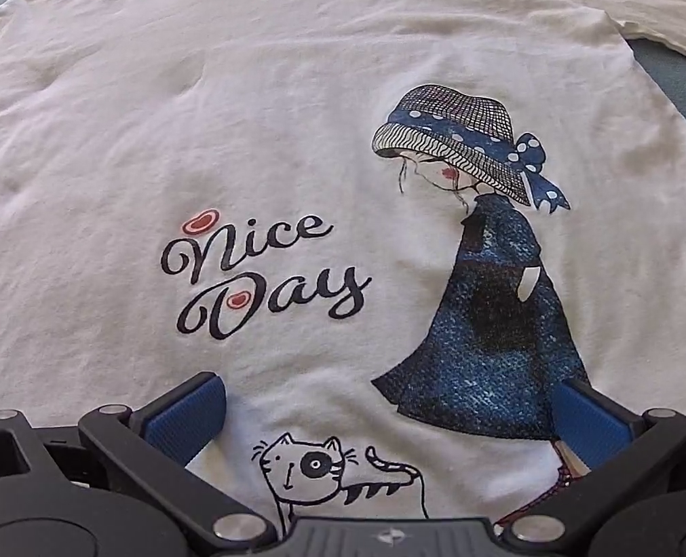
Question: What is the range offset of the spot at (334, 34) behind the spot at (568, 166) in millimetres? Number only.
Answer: 65

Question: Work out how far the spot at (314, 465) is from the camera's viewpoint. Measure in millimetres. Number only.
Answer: 136

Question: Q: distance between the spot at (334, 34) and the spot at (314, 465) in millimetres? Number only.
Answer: 219

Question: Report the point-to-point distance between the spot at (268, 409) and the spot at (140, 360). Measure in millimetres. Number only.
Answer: 49

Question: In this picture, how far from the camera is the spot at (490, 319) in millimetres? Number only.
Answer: 156

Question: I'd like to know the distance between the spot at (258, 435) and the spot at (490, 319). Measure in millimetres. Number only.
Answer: 80

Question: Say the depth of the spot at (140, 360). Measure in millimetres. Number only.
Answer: 159

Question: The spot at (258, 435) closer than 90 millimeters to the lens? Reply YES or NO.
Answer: NO.

